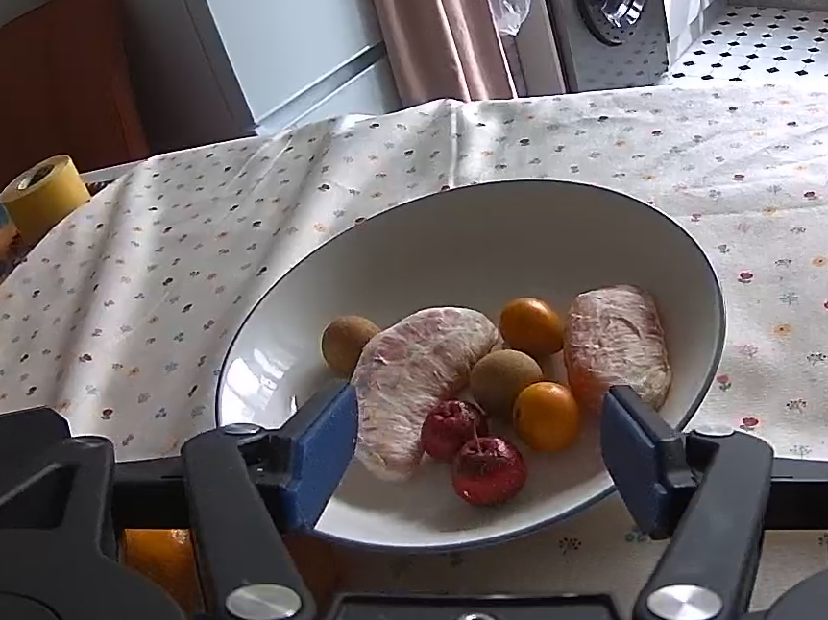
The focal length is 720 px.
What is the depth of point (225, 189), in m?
0.542
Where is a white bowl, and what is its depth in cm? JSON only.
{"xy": [490, 244], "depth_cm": 35.5}
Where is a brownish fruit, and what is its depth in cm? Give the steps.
Position in the image: (346, 335)
Endpoints: (328, 366), (360, 316)
Apparent size = √((360 - 328)² + (366 - 316)²) = 59 px
Physical size ≈ 2.8 cm
Depth = focal length · physical size / apparent size = 720 · 2.8 / 59 = 34.2 cm
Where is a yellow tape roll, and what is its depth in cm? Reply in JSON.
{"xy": [47, 192], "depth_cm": 55.5}
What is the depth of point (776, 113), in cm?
43.9
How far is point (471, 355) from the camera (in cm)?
29.7
